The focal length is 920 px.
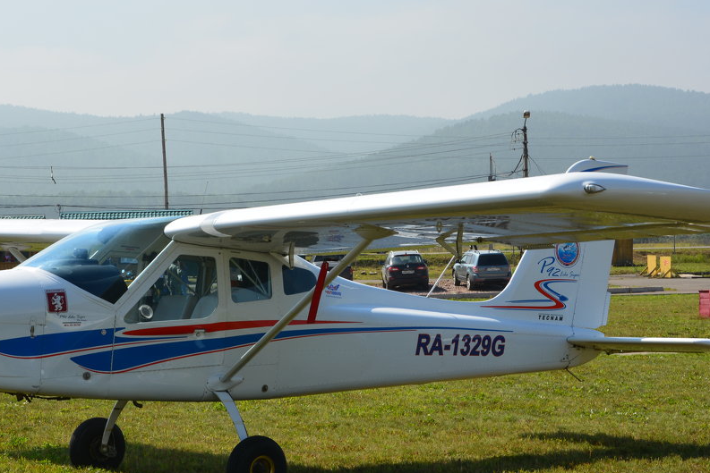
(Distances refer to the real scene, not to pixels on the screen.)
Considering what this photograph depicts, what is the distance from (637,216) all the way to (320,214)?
2441mm

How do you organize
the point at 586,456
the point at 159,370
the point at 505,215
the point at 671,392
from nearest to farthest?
the point at 505,215
the point at 159,370
the point at 586,456
the point at 671,392

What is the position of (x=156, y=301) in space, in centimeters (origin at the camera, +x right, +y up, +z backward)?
(-178, -59, -820)

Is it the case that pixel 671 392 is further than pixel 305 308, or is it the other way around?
pixel 671 392

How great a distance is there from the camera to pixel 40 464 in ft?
29.2

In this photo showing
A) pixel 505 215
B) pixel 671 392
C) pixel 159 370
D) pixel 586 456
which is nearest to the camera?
pixel 505 215

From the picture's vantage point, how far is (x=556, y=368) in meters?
10.4

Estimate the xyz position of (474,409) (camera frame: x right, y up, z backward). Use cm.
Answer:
(162, -235, -1254)

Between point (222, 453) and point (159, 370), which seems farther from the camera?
point (222, 453)

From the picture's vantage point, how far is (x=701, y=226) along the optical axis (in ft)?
20.8

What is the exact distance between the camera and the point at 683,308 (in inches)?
1076

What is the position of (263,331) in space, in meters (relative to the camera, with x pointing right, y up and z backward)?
(-0.87, -0.90, -8.71)

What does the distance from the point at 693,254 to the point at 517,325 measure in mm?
69147

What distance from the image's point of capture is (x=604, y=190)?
18.7 ft

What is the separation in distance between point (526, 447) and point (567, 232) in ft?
10.9

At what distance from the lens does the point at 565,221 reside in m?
7.13

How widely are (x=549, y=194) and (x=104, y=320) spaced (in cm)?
408

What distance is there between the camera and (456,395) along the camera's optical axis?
44.9 ft

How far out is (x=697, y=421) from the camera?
11.3 metres

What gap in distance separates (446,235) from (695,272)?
160 feet

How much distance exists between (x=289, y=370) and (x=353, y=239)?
4.73 feet

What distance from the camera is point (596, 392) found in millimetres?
13532

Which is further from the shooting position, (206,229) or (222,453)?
(222,453)
